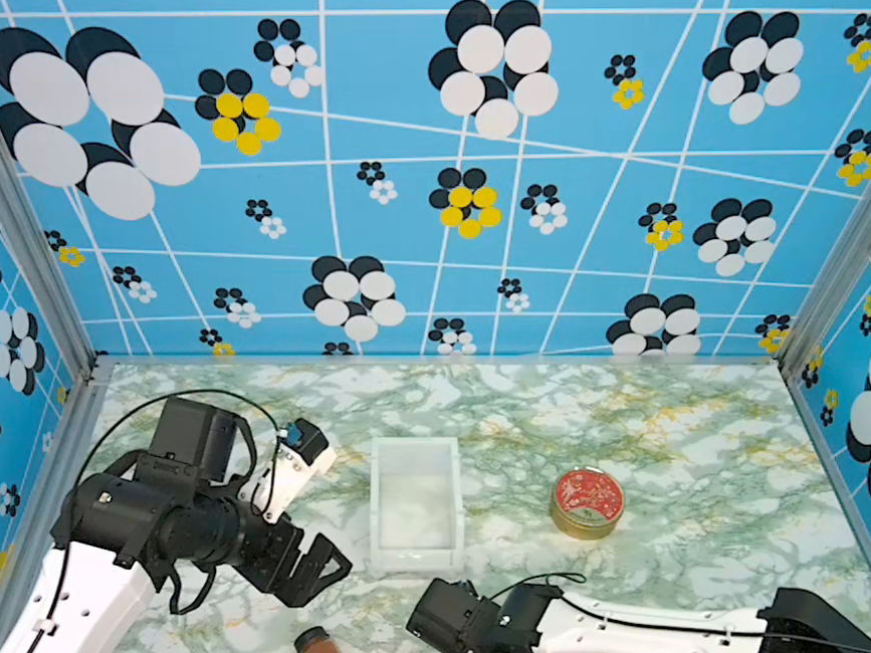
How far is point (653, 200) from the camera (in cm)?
104.7
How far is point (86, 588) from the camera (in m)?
0.47
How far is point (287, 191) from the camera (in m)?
1.03
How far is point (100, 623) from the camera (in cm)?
46.7
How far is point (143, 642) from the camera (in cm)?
92.5
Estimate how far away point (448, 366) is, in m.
1.23
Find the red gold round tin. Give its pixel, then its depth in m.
(586, 503), 1.004 m
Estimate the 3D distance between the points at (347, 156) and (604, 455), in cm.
56.6
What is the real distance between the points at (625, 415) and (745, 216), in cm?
33.1
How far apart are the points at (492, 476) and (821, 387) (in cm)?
57.3
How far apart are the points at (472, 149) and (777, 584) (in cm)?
69.9
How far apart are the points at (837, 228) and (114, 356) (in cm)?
114.8
